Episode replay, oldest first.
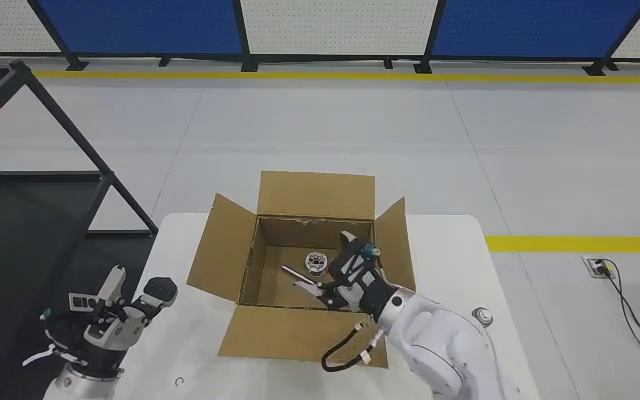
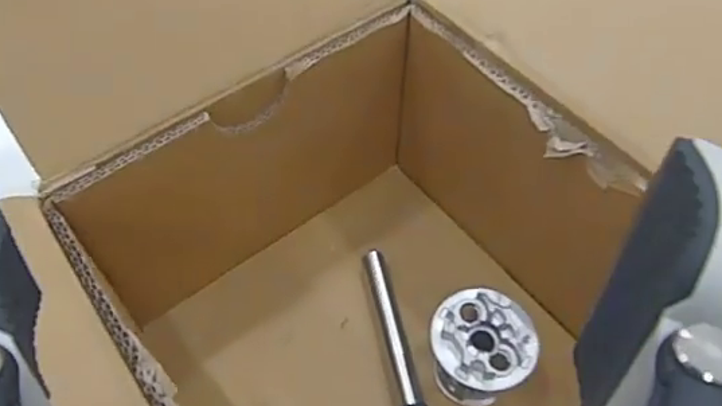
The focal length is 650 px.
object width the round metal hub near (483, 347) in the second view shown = 60 millimeters
